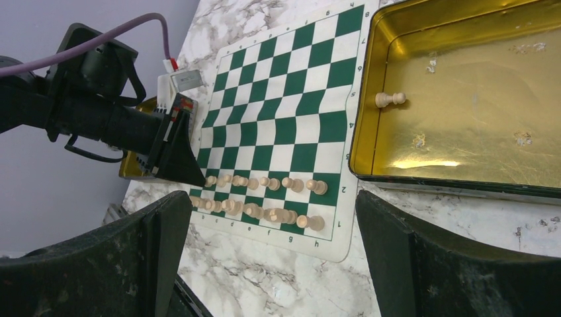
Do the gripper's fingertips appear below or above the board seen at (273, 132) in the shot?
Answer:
below
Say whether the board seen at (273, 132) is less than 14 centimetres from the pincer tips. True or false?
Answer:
false
